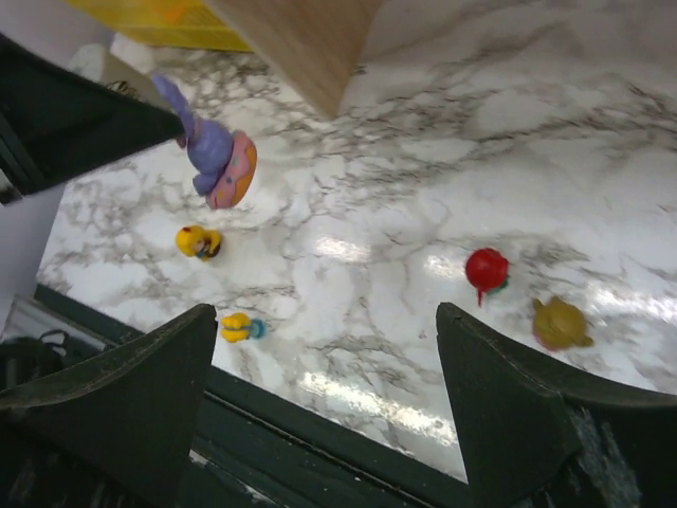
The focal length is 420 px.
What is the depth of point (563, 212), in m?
0.354
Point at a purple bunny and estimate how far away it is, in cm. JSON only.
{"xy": [207, 138], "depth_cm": 27.2}
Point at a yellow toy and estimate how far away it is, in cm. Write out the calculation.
Pixel: (201, 242)
Edges: (176, 236), (220, 248)
Span in the image = √((220 - 176)² + (248 - 236)²) = 46 px
Actual span ≈ 5.5 cm
Depth = focal length × actual span / span in the image = 420 × 5.5 / 46 = 50.2 cm
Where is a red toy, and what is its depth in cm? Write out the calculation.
Pixel: (488, 267)
Edges: (469, 256), (498, 288)
Span in the image = √((498 - 469)² + (288 - 256)²) = 43 px
Actual span ≈ 3.4 cm
Depth = focal length × actual span / span in the image = 420 × 3.4 / 43 = 33.2 cm
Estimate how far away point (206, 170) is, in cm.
28.3
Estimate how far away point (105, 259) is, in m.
0.639
